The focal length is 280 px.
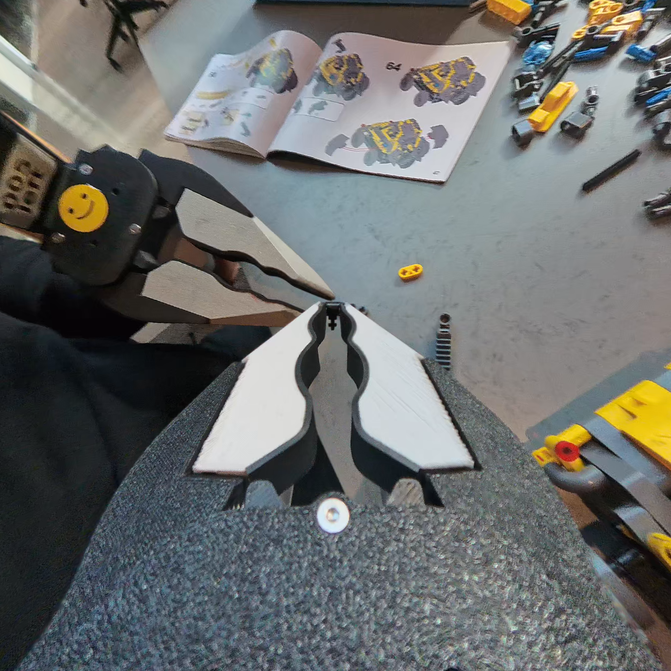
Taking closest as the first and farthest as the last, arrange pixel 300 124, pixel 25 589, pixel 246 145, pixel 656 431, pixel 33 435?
pixel 656 431, pixel 25 589, pixel 33 435, pixel 300 124, pixel 246 145

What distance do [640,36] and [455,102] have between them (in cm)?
10.7

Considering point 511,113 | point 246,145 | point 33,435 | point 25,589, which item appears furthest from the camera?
point 246,145

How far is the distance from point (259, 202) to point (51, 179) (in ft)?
0.494

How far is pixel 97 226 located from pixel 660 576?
29.5cm

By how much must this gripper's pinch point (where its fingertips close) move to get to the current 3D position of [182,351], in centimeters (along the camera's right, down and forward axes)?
(-14.7, 2.9, 12.0)

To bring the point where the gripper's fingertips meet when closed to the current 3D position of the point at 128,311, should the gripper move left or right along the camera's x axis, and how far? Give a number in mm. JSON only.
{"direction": "left", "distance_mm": 117}

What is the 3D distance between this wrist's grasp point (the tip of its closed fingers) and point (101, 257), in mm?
131

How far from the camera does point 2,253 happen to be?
250 millimetres

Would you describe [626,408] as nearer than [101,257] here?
Yes

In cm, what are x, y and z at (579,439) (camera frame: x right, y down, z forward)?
(10.2, 4.3, 11.8)

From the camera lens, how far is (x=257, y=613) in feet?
0.133

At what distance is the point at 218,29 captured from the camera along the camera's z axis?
391 millimetres

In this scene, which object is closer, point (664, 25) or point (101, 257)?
point (101, 257)

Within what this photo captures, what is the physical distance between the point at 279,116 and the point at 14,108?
4.678 m

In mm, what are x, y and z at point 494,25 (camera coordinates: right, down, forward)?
(126, -245, 223)

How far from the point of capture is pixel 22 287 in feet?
0.806

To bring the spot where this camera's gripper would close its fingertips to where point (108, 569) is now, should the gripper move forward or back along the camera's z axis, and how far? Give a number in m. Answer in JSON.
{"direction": "back", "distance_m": 0.105}

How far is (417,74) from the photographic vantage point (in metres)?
0.237

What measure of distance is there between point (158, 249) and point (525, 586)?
0.682ft

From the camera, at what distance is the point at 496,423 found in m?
0.075

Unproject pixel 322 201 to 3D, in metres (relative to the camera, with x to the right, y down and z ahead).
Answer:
(-0.012, -0.115, 0.241)

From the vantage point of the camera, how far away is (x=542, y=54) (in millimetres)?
194

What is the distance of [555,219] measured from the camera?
0.555 feet

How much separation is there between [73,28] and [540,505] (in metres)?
5.679

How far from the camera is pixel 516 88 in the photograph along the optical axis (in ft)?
0.639

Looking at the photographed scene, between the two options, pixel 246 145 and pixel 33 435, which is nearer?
pixel 33 435
